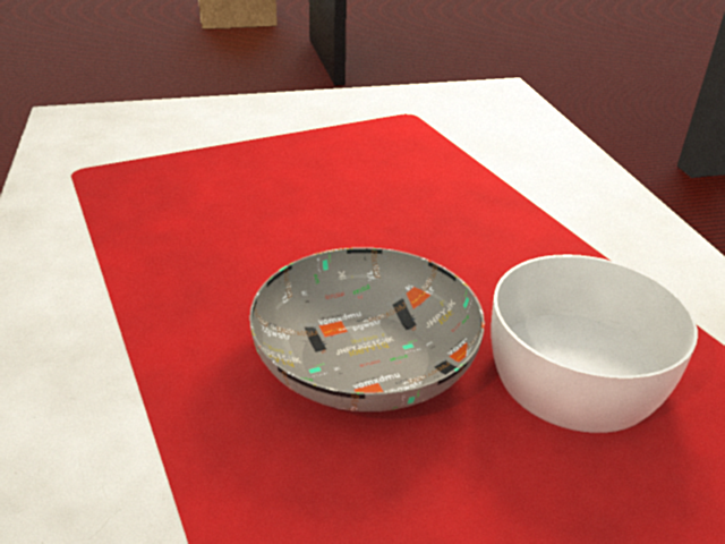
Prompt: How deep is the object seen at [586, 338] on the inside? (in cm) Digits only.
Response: 4

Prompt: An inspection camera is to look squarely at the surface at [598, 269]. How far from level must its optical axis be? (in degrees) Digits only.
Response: 1

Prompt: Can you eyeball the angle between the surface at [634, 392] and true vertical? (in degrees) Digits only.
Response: 2

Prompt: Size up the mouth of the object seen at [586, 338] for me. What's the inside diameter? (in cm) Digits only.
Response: 10

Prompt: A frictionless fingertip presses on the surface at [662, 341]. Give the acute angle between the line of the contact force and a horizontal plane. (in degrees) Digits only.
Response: 12

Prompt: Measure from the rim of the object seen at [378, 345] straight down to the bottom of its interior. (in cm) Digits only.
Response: 3

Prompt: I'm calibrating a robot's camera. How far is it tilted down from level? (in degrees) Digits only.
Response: 35

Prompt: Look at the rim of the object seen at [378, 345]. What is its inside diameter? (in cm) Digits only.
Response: 13

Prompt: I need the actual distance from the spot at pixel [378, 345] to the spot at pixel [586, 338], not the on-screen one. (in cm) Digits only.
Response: 13

